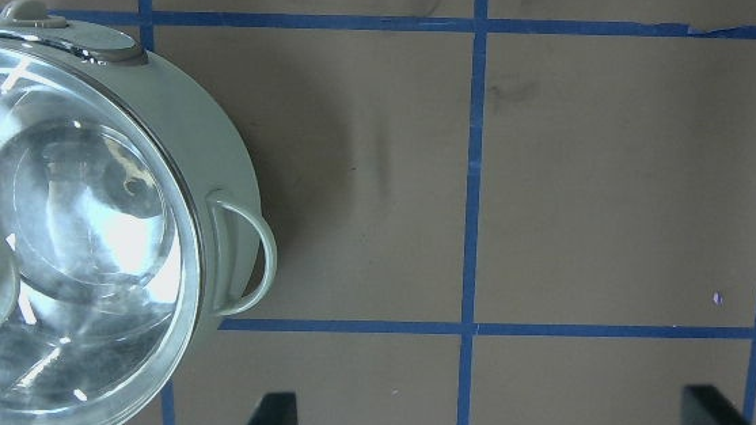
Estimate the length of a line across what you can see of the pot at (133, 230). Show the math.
True size ≈ 21.9 cm
Opposite edges: (138, 45), (138, 410)
Size in pixels = 410 - 45 = 365 px
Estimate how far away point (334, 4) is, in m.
0.45
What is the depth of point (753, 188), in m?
0.48
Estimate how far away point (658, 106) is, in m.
0.47
